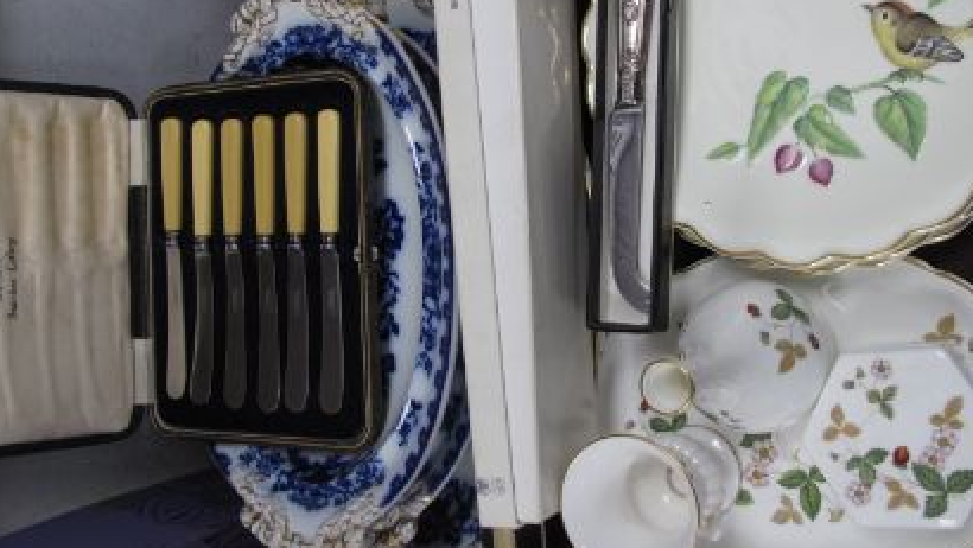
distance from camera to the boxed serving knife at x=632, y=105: 80.2 centimeters.
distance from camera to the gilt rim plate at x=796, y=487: 83.0 centimeters.
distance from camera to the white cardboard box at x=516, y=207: 79.2 centimeters.
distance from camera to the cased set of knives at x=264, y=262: 87.9 centimeters.
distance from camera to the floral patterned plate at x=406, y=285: 86.1 centimeters.
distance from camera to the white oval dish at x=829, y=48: 78.7 centimeters.
